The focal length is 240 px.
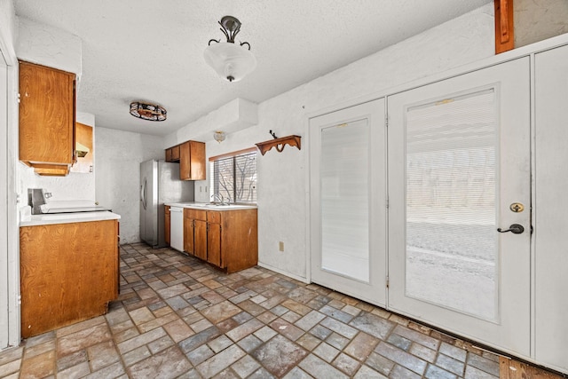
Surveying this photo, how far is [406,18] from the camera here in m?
1.84

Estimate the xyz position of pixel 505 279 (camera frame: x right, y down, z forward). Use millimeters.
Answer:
(1512, 612, 1634)

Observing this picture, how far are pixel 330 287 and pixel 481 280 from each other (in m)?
1.36

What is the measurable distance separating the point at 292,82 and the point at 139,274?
318 centimetres

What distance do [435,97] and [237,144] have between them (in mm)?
2880

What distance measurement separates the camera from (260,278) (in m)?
3.05

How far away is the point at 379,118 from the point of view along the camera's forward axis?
224 centimetres

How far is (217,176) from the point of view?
15.3 feet

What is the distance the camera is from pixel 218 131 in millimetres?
4012

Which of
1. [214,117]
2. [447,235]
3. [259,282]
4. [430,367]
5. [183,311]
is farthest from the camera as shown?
[214,117]

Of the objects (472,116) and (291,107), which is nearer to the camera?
(472,116)

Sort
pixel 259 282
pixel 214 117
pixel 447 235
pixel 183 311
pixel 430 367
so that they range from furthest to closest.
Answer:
pixel 214 117 > pixel 259 282 > pixel 183 311 > pixel 447 235 > pixel 430 367

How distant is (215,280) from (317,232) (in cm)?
141

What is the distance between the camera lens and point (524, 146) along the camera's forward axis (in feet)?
5.13

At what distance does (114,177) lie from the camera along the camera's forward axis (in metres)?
4.99

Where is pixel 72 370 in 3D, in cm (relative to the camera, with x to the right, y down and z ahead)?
(-132, 113, 149)

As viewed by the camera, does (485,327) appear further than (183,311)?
No

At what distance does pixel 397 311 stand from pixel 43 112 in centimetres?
338

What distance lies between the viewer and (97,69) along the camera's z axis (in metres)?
2.58

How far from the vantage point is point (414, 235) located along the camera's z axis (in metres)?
2.04

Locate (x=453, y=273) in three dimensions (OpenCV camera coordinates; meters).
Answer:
(1.30, 0.65, 1.84)

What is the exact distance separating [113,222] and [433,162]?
2.88 metres

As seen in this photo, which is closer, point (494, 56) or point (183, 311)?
point (494, 56)
